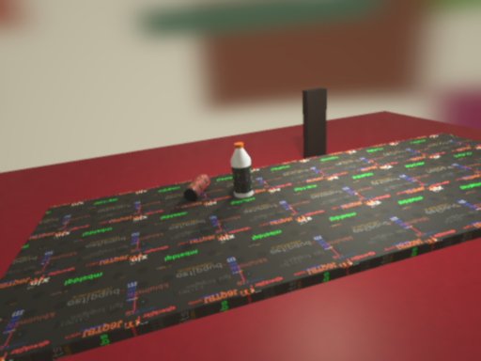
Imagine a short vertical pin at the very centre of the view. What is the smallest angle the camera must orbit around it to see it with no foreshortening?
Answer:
~22°
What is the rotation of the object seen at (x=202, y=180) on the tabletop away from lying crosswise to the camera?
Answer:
~75°
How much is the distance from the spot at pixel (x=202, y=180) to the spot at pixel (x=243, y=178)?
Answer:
~17.4 centimeters
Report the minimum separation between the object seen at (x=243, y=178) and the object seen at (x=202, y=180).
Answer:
~10.9 centimeters
